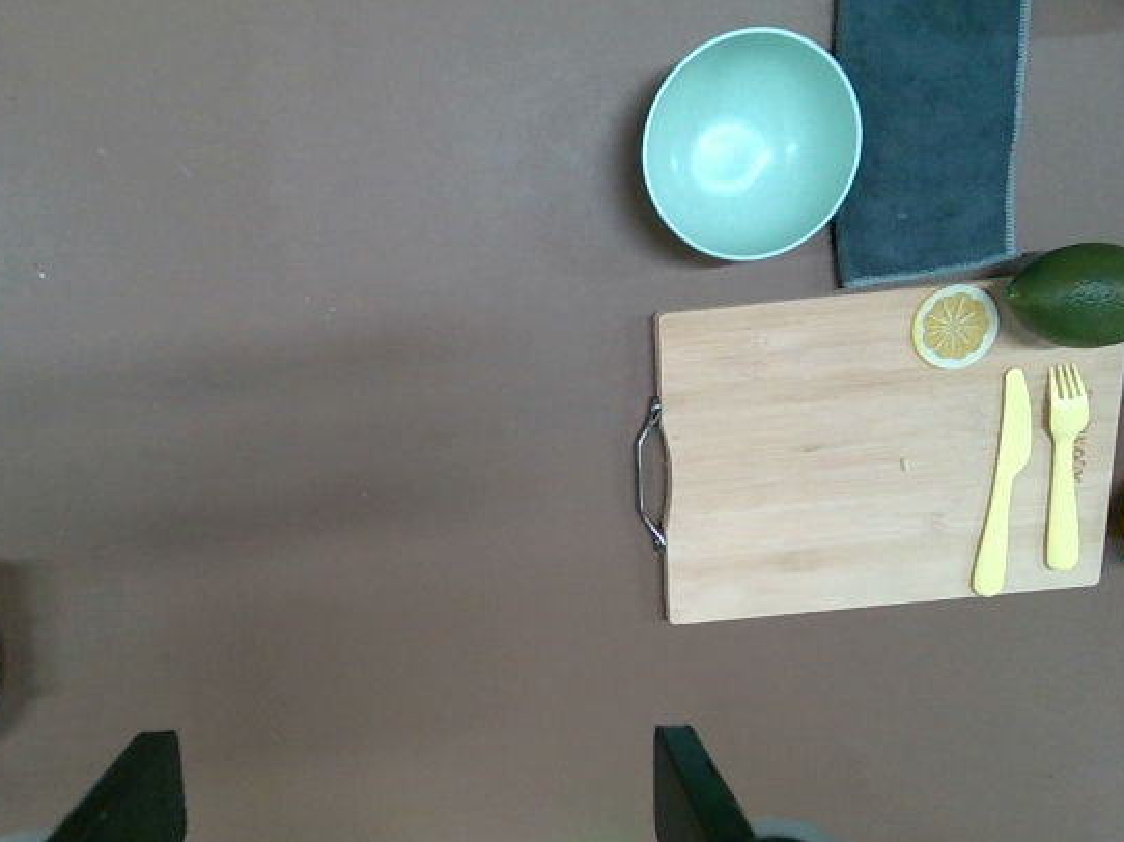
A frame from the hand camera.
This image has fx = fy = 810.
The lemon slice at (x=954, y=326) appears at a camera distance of 0.549 meters.
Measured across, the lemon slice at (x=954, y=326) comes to 0.059 meters.
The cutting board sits 0.577 meters from the camera.
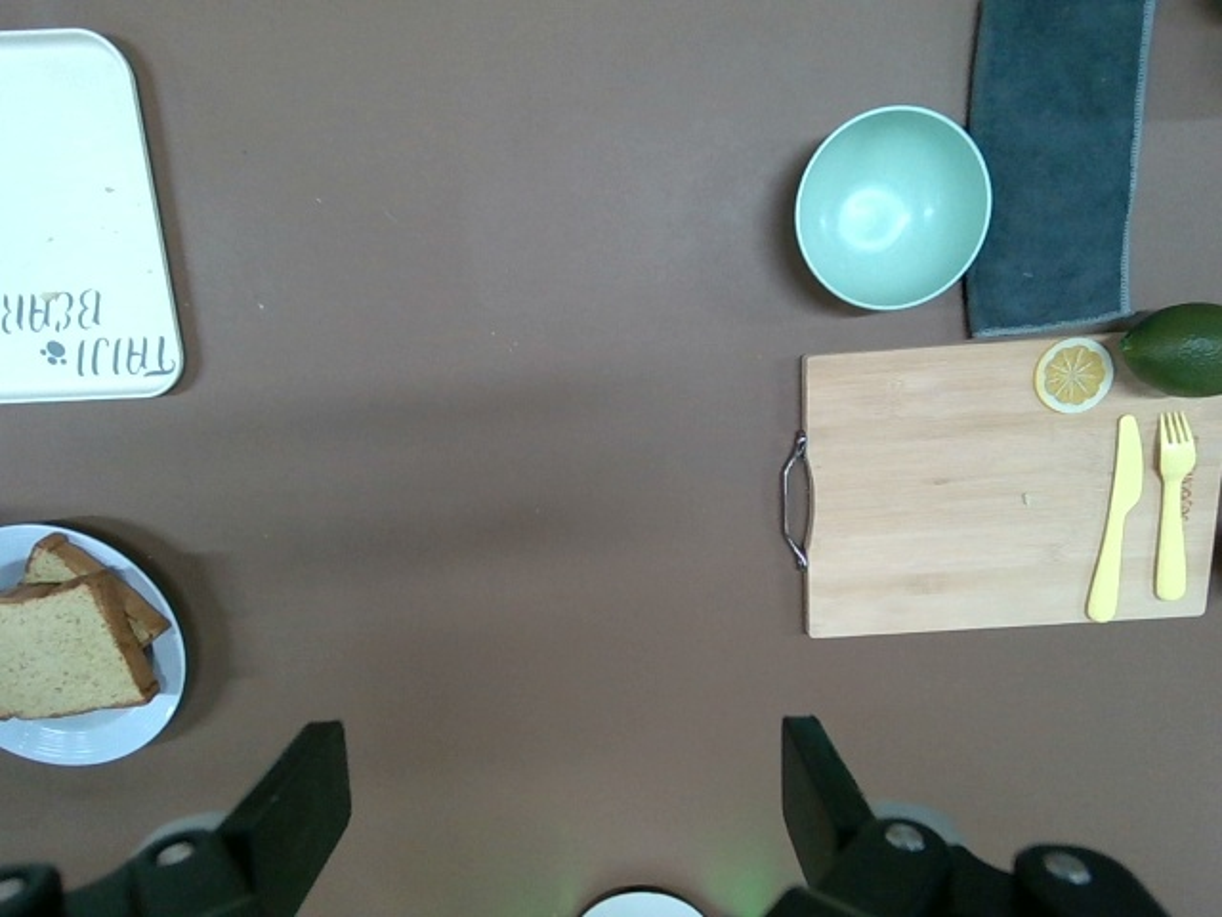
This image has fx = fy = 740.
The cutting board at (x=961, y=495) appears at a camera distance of 0.588 meters.
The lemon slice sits 0.561 meters from the camera.
